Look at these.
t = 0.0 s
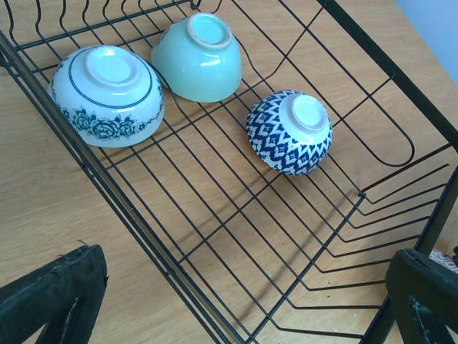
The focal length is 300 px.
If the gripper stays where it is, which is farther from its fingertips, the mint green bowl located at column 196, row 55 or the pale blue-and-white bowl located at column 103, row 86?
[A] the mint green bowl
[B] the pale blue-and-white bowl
A
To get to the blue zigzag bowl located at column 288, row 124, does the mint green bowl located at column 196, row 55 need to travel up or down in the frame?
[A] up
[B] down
B
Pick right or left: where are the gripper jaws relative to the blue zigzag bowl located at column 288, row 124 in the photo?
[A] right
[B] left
B
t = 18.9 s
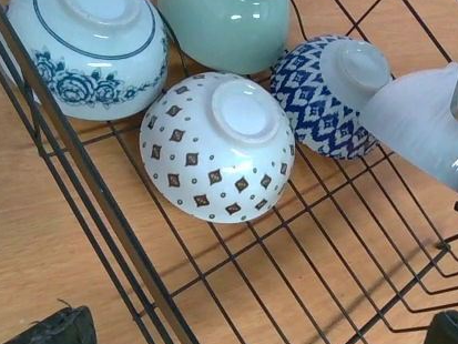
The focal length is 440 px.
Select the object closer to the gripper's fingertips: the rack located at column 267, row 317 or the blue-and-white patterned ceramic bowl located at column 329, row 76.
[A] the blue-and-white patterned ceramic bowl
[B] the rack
B
